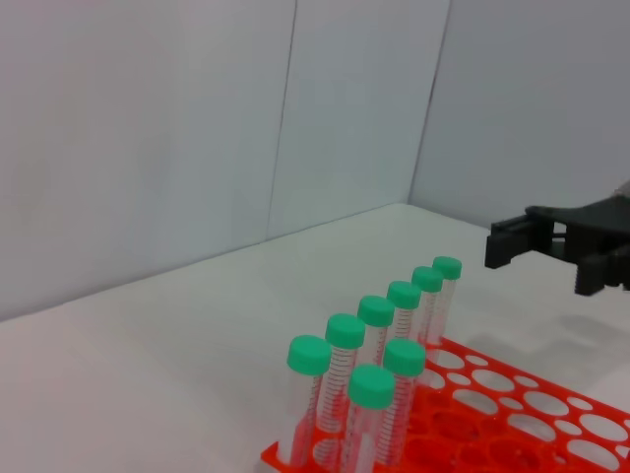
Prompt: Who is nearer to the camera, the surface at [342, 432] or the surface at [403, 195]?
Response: The surface at [342, 432].

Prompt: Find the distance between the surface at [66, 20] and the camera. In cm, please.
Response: Around 45.5cm.

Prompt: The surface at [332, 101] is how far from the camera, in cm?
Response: Around 76.0cm.

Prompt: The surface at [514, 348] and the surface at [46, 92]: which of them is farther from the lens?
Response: The surface at [514, 348].

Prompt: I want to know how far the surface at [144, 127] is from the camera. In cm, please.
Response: Around 54.3cm.

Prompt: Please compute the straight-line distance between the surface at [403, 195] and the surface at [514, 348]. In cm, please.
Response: Around 46.2cm.

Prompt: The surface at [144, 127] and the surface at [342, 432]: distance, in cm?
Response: Around 33.6cm.

